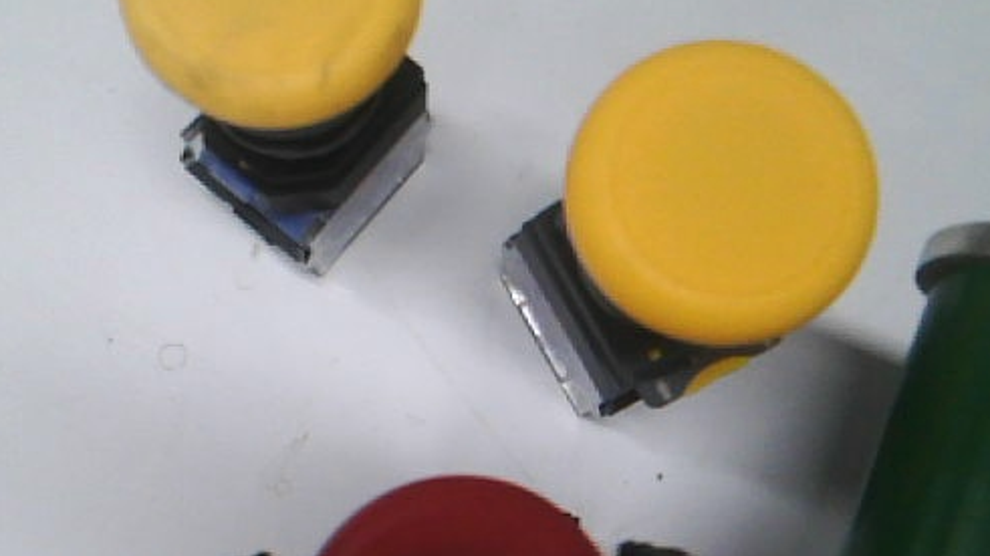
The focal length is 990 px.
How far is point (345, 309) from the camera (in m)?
0.193
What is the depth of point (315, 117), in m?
0.125
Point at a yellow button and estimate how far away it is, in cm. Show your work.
Location: (720, 198)
Opposite edges: (565, 193), (876, 193)
Span in pixels = 876 - 565 = 311 px
Physical span ~ 3.8 cm
Depth = focal length * physical span / span in pixels = 990 * 3.8 / 311 = 12.1 cm
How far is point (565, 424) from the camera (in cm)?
19.1
